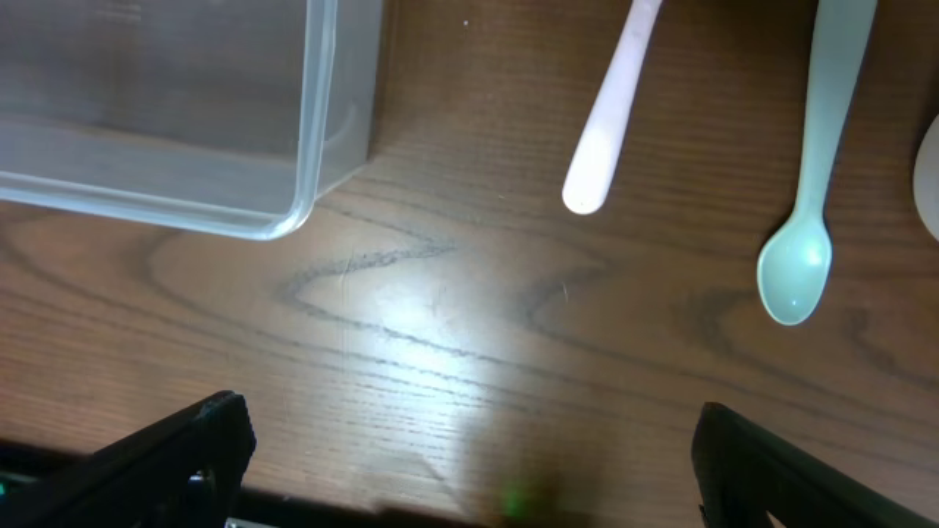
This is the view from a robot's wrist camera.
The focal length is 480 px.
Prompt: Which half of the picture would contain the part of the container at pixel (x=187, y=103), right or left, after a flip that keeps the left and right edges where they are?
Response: left

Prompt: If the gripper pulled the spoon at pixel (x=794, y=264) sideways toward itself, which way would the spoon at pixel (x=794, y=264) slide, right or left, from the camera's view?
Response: left

